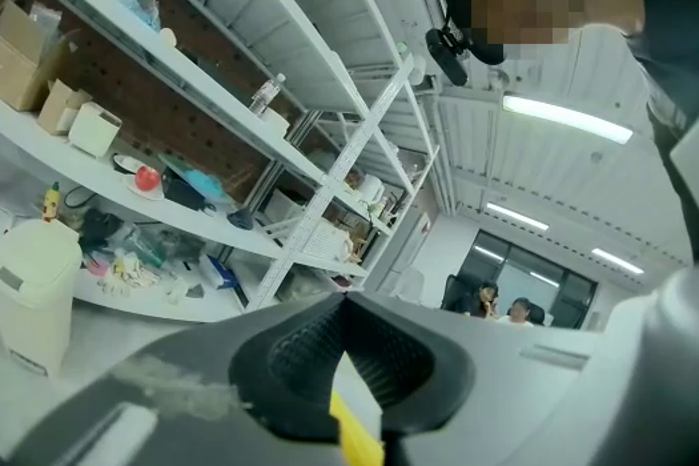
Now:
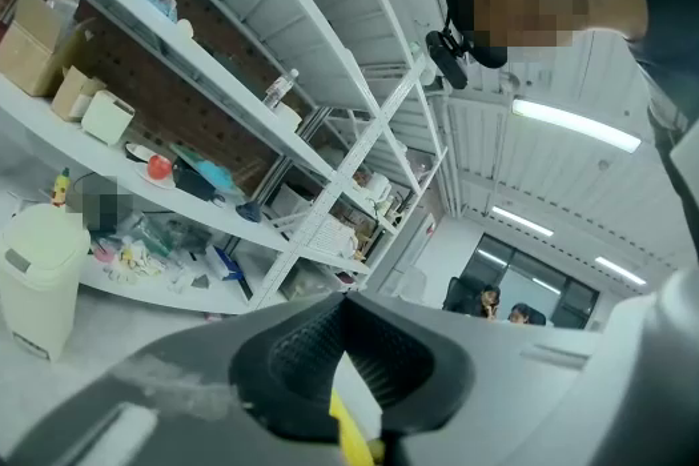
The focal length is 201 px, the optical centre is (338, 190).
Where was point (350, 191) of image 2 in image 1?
[342, 194]
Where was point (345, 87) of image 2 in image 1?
[333, 89]
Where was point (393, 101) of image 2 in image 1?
[382, 102]
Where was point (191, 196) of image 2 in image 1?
[180, 206]
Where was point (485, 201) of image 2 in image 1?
[479, 198]
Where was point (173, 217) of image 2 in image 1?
[165, 228]
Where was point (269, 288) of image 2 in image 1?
[264, 295]
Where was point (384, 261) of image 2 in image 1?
[380, 262]
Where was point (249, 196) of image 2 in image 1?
[241, 203]
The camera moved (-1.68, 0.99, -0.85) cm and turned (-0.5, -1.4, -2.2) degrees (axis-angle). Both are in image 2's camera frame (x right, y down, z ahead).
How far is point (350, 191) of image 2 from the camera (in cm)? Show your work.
In image 1: (342, 194)
Lens distortion: small
Corrected for the turn = (342, 194) rotated by (0.5, 1.4, 2.2) degrees = (347, 192)
Disparity in x = 347 − 350 = -3 px, too small to triangulate
Depth ≈ 111.5 cm
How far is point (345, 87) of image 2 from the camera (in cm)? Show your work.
In image 1: (333, 89)
Lens distortion: too large to triangulate
Depth ≈ 97.4 cm
